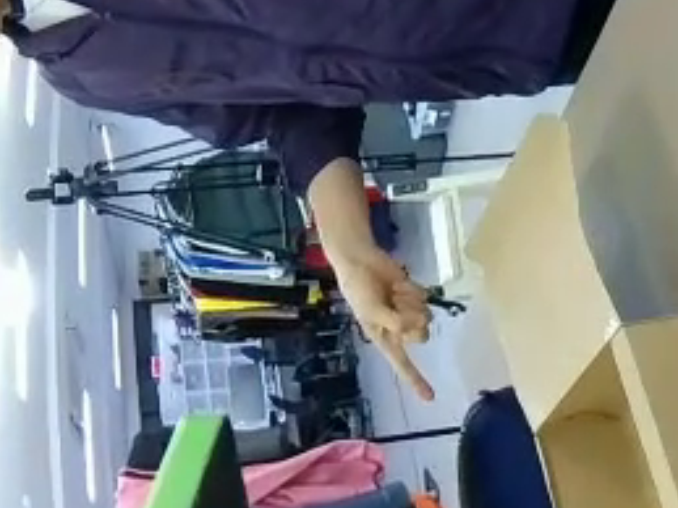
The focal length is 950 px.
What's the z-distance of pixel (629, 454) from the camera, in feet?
2.7 ft
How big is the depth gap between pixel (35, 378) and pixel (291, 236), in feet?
4.0 ft
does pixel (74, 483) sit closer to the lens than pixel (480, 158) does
no
